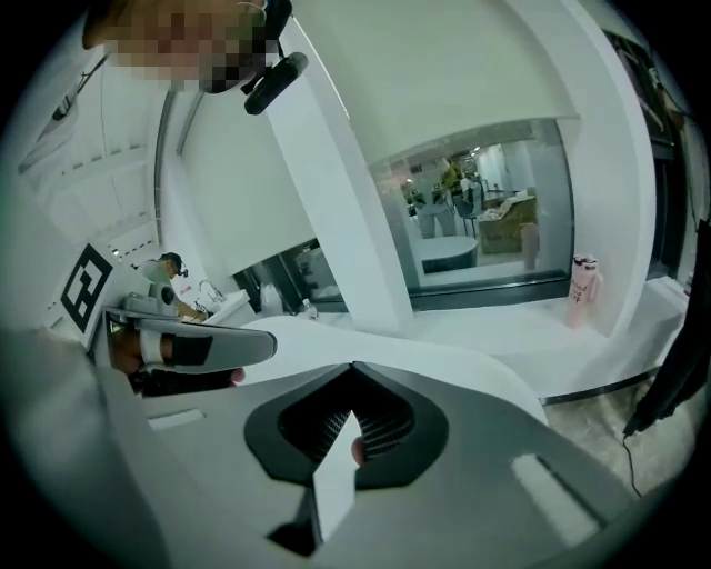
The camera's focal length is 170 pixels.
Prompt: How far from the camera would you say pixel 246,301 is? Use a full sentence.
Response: The camera is separated from pixel 246,301 by 108 centimetres.

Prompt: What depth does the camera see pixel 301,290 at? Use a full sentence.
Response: The distance from the camera to pixel 301,290 is 134 centimetres.

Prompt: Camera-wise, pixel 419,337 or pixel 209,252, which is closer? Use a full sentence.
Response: Looking at pixel 419,337 and pixel 209,252, the camera sits closer to pixel 419,337.

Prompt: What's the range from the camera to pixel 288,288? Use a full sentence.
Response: The depth of pixel 288,288 is 130 centimetres.

